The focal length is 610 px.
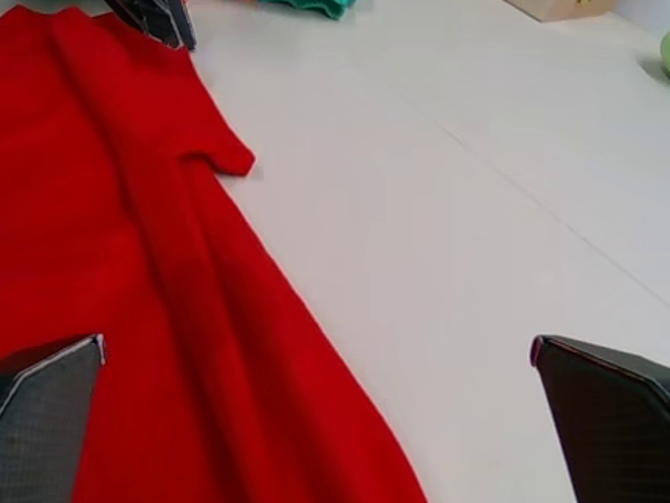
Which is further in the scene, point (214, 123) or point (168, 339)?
point (214, 123)

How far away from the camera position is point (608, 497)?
80 mm

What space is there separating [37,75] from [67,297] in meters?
0.147

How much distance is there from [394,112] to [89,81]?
0.181m

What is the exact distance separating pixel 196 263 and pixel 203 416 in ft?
0.210

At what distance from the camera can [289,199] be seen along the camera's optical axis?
0.293m

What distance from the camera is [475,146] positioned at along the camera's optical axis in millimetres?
378

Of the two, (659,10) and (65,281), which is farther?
(659,10)

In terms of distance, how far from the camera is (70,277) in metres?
0.215

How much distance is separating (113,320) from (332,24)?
0.331 meters

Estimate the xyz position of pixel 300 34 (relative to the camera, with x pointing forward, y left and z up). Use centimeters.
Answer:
(43.7, 2.5, 15.2)

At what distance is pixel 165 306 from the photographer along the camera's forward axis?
0.716 ft

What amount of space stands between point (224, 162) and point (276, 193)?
29 millimetres

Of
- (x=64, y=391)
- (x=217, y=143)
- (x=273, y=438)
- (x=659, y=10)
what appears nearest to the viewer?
(x=64, y=391)

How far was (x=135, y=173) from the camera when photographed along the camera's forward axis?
26.0cm

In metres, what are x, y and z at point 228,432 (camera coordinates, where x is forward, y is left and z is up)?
(0.183, 0.033, -0.056)

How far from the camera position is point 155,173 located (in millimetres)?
260

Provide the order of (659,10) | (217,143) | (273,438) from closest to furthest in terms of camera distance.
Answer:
(273,438) < (217,143) < (659,10)

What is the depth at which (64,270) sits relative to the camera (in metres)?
0.216

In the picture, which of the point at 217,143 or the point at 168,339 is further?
the point at 217,143

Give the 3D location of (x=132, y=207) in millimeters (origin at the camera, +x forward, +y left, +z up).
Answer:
(250, 84, 18)

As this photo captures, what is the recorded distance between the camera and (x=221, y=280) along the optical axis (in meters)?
0.229

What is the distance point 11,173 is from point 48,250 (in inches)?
1.94
